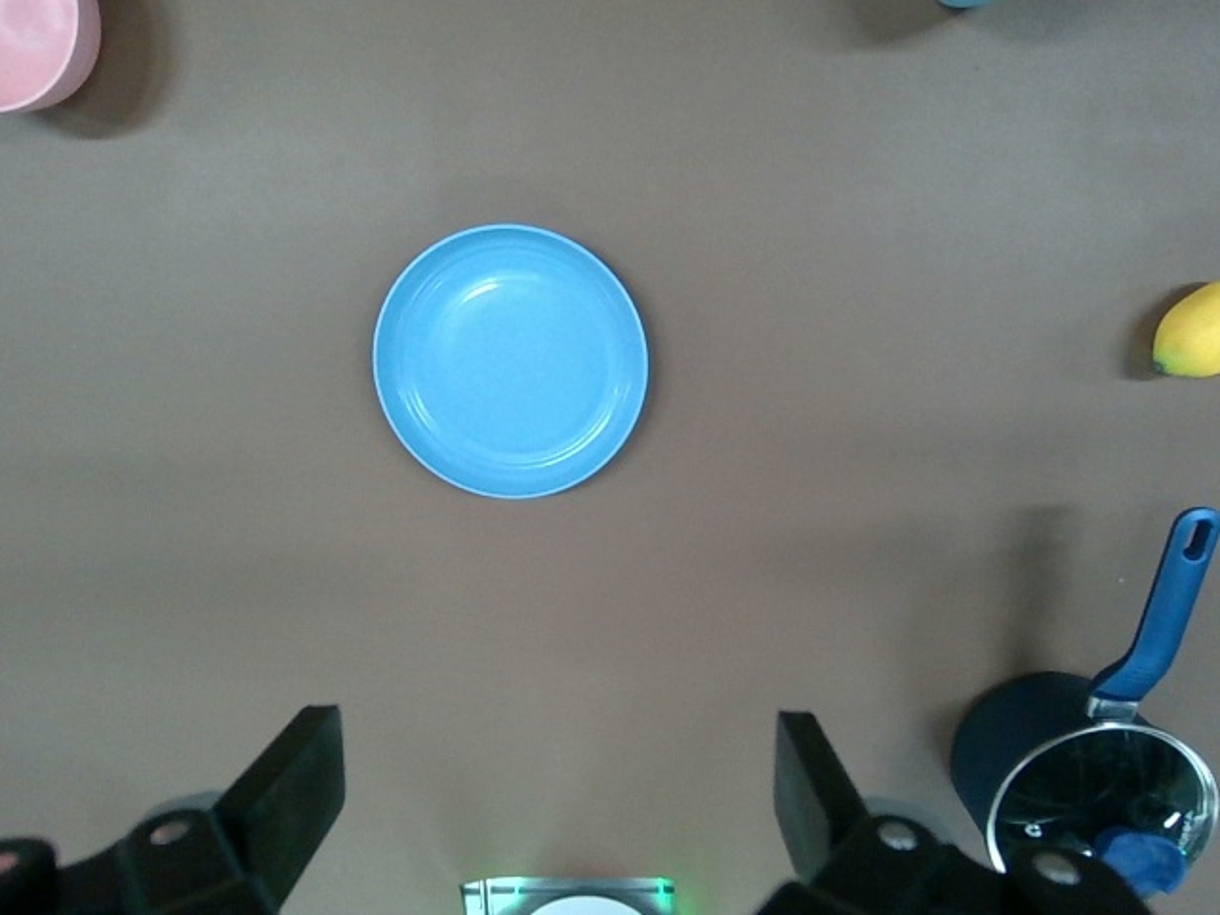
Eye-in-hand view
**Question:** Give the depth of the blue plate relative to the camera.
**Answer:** 55.1 centimeters or so.

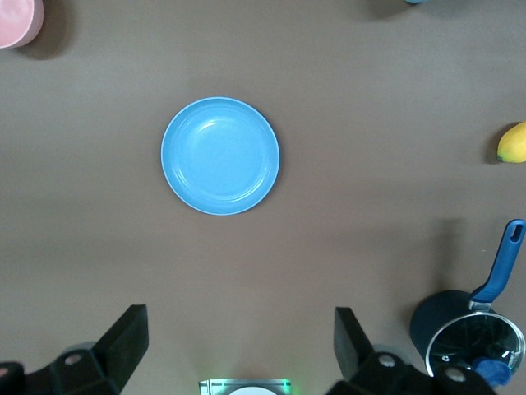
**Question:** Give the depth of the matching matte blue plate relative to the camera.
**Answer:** 55.1 centimeters or so.

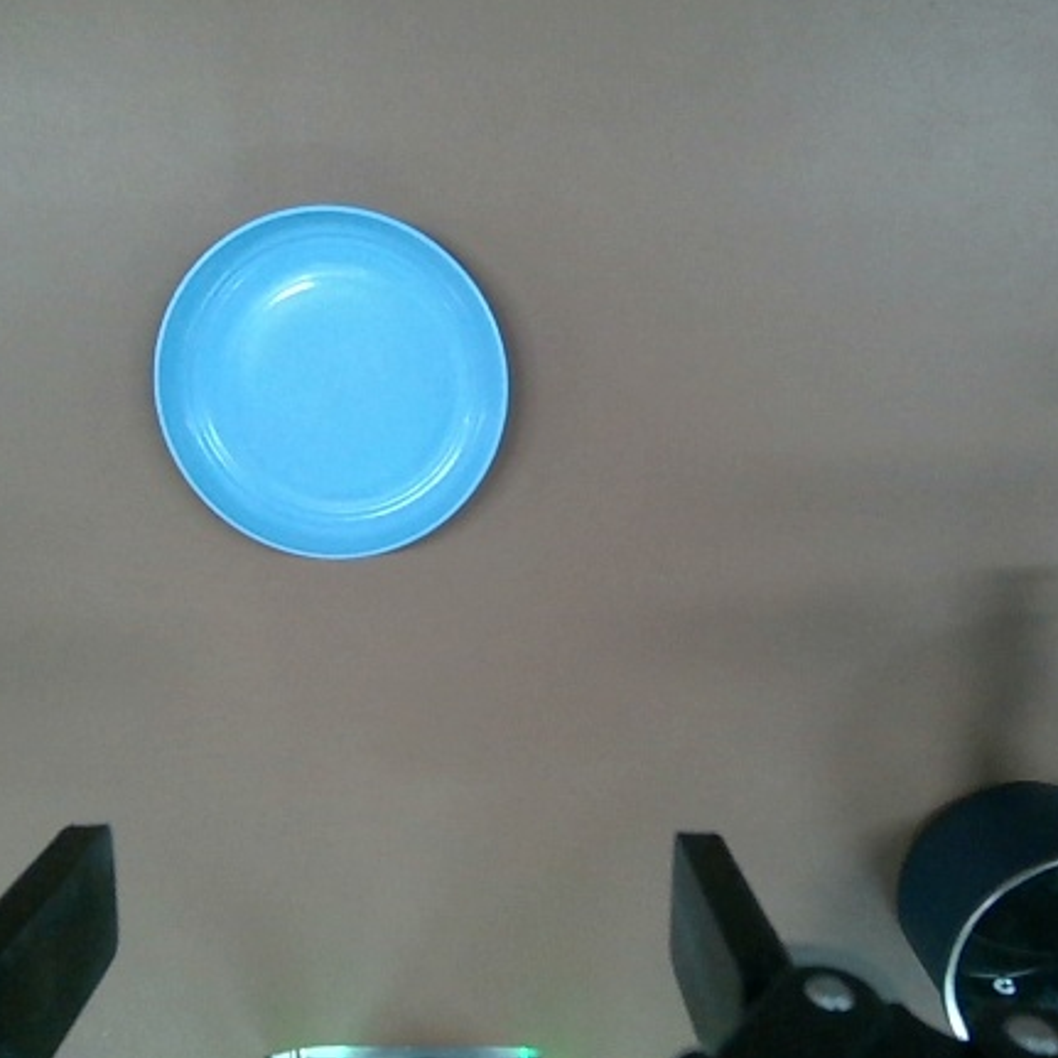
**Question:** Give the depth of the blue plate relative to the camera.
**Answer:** 55.1 centimeters or so.

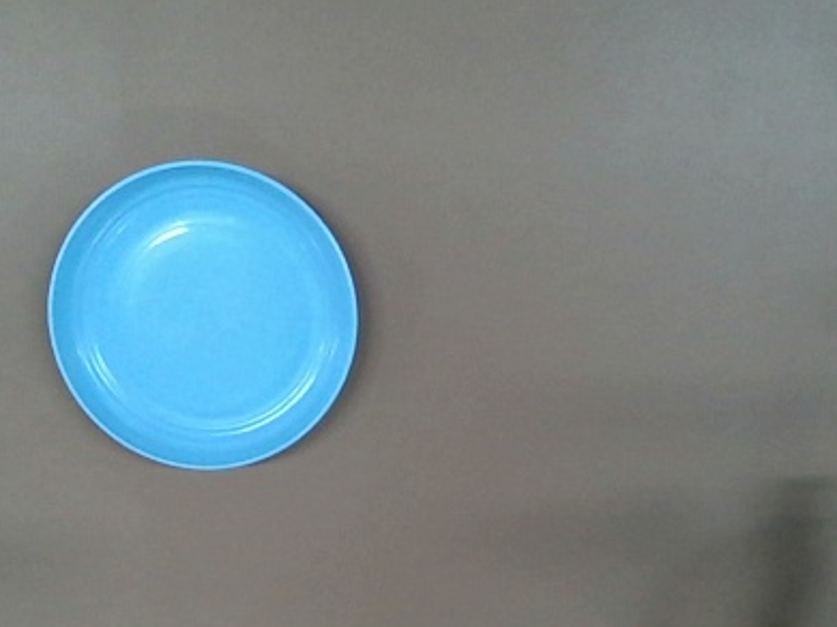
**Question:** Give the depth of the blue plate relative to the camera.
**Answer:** 55.2 centimeters or so.

